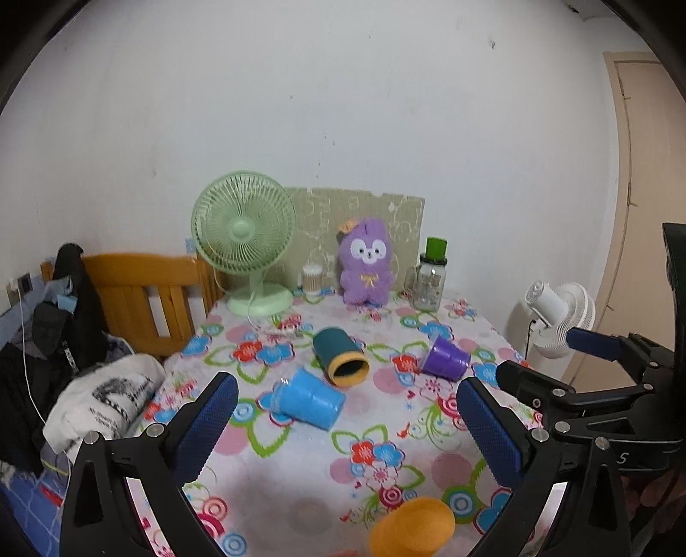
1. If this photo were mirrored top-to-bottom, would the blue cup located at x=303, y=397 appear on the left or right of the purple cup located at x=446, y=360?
left
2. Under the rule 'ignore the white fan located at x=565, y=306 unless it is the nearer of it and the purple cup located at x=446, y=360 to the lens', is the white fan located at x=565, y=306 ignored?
yes
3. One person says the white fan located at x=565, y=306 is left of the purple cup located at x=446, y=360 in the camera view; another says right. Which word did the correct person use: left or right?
right
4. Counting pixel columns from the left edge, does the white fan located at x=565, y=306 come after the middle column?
yes
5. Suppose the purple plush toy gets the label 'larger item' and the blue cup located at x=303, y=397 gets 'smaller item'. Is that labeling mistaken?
no
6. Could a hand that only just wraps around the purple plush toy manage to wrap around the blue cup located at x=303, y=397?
yes
